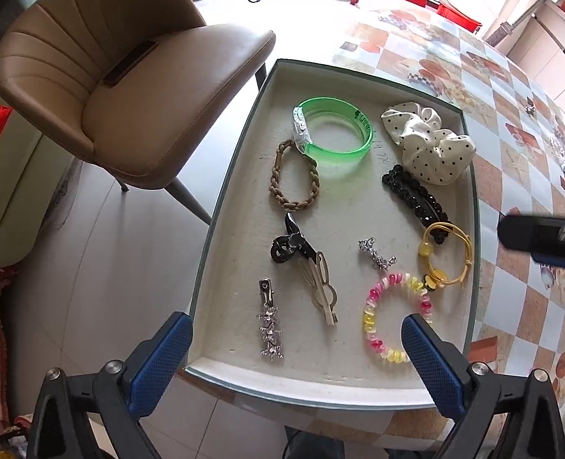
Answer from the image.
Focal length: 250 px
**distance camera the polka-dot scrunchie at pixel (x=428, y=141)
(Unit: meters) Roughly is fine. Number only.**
0.18

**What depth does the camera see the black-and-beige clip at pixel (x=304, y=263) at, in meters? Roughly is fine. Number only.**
0.18

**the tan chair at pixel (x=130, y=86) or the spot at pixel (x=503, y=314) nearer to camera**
spot at pixel (x=503, y=314)

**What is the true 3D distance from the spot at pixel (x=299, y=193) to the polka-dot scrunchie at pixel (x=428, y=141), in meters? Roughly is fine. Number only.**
0.12

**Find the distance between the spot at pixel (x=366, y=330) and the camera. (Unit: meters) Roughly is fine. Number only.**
0.17

